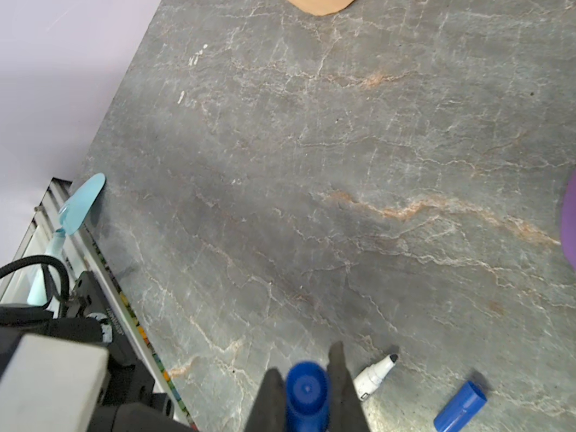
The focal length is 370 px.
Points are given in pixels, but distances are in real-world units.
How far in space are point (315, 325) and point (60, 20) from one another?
0.538m

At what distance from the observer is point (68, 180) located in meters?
0.659

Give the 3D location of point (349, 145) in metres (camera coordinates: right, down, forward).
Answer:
(0.054, -0.058, 0.314)

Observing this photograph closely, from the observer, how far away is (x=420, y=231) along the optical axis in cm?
26.8

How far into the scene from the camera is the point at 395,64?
0.981 ft

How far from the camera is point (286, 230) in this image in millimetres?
339

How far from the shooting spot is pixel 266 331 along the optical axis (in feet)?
1.100

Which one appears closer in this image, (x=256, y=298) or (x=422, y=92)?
(x=422, y=92)

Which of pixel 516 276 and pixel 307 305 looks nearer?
pixel 516 276

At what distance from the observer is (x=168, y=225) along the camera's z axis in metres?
0.444

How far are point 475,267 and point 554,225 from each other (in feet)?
0.172

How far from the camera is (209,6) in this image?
0.471 meters

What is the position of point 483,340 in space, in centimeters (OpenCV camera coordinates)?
(12.4, 7.3, 23.6)

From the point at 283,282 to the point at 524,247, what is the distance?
0.188m

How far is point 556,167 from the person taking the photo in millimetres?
223

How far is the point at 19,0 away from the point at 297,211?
0.480 metres

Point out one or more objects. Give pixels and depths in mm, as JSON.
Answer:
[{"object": "loose blue cap", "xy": [460, 411], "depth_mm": 228}, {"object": "blue pen cap", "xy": [306, 409], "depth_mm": 86}]

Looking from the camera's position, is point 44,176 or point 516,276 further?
point 44,176
